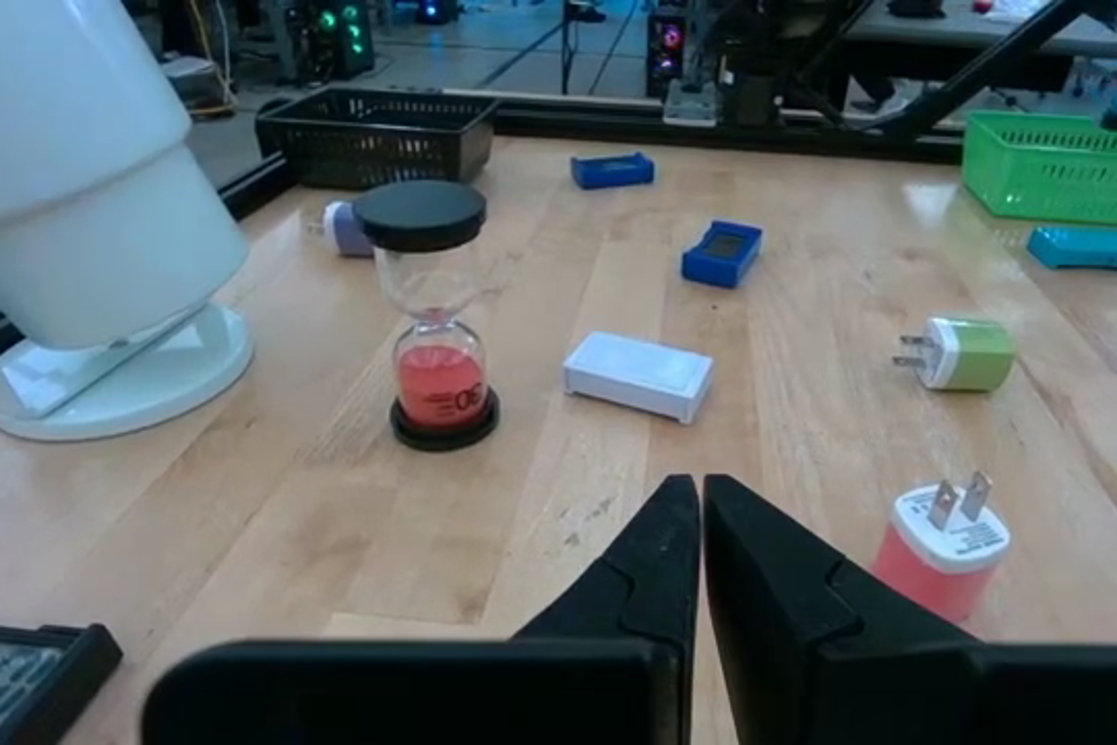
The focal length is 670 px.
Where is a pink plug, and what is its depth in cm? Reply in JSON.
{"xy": [940, 543], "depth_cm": 19.7}
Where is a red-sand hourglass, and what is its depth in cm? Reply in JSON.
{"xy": [439, 311], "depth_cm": 25.4}
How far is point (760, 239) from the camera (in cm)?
42.9
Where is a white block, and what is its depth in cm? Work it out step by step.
Pixel: (638, 377)
Opposite edges: (567, 355), (705, 392)
Apparent size = sqrt((705 - 567)**2 + (392 - 355)**2) = 143 px
True size ~ 6.5 cm
Distance = focal length * true size / apparent size = 670 * 6.5 / 143 = 30.5 cm
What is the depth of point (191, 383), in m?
0.292
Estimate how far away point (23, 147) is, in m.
0.215
